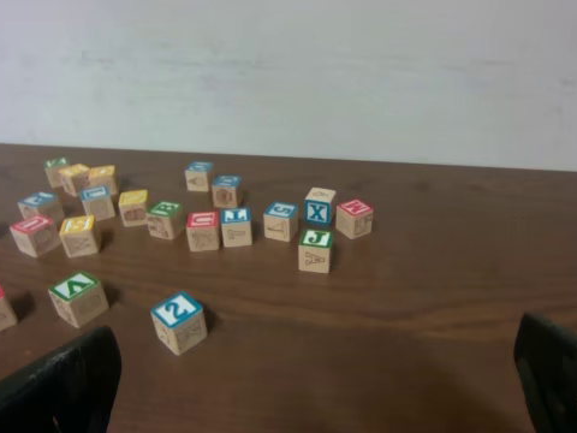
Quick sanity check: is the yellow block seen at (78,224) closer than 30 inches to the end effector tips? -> Yes.
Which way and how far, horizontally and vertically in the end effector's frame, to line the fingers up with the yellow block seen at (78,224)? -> Left by 9.4 inches, down by 4.1 inches.
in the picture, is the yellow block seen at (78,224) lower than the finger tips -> No.
